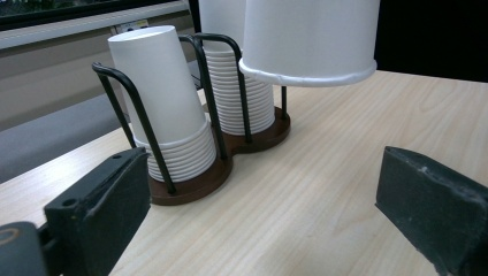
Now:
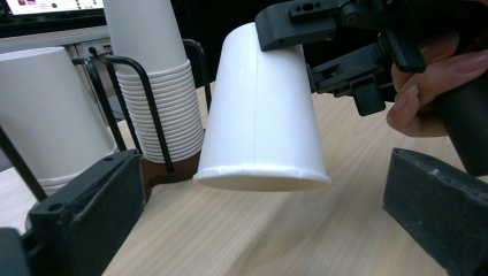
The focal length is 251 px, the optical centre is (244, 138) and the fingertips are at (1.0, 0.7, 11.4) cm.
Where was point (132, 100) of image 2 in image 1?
[218, 76]
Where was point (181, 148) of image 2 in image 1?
[258, 121]
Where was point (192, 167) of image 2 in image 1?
[267, 139]
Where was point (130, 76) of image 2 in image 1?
[220, 52]
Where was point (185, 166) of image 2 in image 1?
[261, 137]
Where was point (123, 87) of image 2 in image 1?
[210, 63]
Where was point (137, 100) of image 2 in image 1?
[223, 76]
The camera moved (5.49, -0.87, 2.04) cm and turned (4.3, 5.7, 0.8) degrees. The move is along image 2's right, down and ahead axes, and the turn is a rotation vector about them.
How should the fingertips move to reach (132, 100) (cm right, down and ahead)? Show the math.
Same point in image 1: (218, 76)
Lens distortion: small
Without the rotation = (218, 76) rotated by (-4.3, -5.7, -0.8) degrees = (192, 95)
Shift in x = 192 - 132 = 60 px
Pixels from centre = 192 - 244 = -52 px
Depth = (focal length × move right - pixels from centre × move ahead) / shift = (251 × 5.49 - (-52) × 2.04) / 60 = (1377.99 - (-106.08)) / 60 = 1484.07 / 60 = 24.7 cm
Right of the camera = (x - centre x) × depth / focal length = (132 - 244) × 24.7 / 251 = -11.0 cm
Down from the camera = (y - centre y) × depth / focal length = (100 - 138) × 24.7 / 251 = -3.7 cm
Offset = (right, down, depth) - fingertips = (-11.0, -3.7, 24.7) - (1.0, 0.7, 11.4) = (-12.0, -4.4, 13.3) cm
Between the fingers? no
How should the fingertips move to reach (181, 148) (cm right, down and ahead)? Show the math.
Same point in image 1: (258, 121)
Lens distortion: small
Without the rotation = (258, 121) rotated by (-4.3, -5.7, -0.8) degrees = (233, 140)
Shift in x = 233 - 181 = 52 px
Pixels from centre = 233 - 244 = -11 px
Depth = (focal length × move right - pixels from centre × move ahead) / shift = (251 × 5.49 - (-11) × 2.04) / 52 = (1377.99 - (-22.44)) / 52 = 1400.43 / 52 = 26.9 cm
Right of the camera = (x - centre x) × depth / focal length = (181 - 244) × 26.9 / 251 = -6.8 cm
Down from the camera = (y - centre y) × depth / focal length = (148 - 138) × 26.9 / 251 = 1.1 cm
Offset = (right, down, depth) - fingertips = (-6.8, 1.1, 26.9) - (1.0, 0.7, 11.4) = (-7.8, 0.4, 15.5) cm
Between the fingers? no
